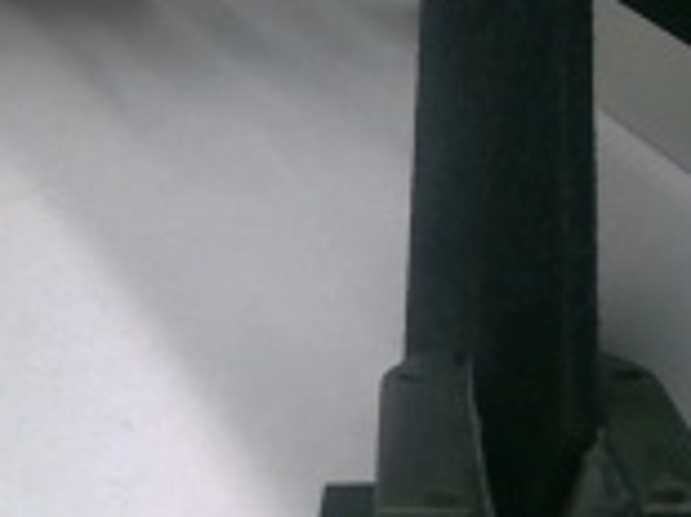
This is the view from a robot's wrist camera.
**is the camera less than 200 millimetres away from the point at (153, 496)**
Yes.

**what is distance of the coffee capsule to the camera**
There isn't a coffee capsule in this view.

